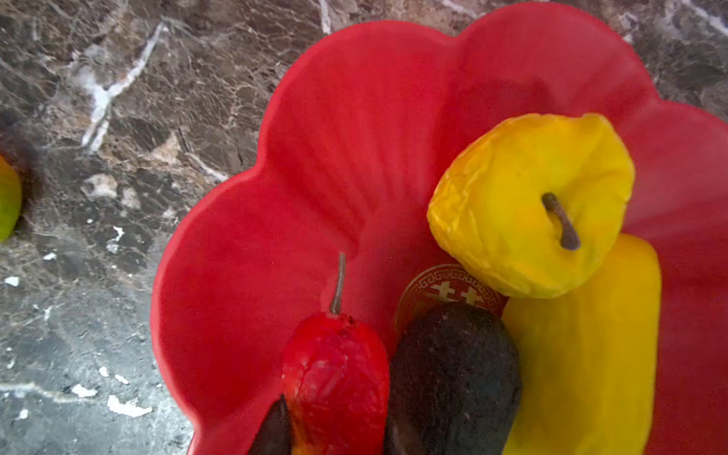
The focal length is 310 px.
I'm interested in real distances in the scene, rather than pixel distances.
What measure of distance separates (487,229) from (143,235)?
0.509 ft

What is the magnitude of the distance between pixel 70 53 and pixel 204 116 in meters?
0.071

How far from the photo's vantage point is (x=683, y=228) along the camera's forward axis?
156 mm

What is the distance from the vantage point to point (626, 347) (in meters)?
0.127

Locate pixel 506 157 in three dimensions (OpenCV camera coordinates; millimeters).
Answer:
(48, -22, 114)

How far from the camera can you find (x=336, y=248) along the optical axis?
15.7 centimetres

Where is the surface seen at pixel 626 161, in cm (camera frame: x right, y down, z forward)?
(8.7, -2.1, 11.5)

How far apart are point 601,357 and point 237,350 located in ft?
0.456

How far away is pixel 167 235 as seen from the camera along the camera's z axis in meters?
0.147

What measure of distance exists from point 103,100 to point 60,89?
0.021 m

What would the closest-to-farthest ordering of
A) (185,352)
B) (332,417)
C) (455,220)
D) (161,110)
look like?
(332,417) → (185,352) → (455,220) → (161,110)

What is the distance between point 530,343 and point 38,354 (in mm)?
226

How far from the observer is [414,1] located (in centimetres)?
17.7

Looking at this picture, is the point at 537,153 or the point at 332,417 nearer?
the point at 332,417

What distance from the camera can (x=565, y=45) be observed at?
0.138 meters

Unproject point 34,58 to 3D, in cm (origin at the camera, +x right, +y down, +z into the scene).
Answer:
(-16.2, -7.8, 14.0)

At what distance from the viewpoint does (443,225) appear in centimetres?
13.8

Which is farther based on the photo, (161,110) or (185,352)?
(161,110)

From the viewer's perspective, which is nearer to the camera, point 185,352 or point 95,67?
point 185,352

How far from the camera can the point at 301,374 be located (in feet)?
0.235

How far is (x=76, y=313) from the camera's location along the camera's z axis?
0.138 m

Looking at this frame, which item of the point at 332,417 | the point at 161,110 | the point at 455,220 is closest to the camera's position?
the point at 332,417

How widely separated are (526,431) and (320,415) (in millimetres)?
107
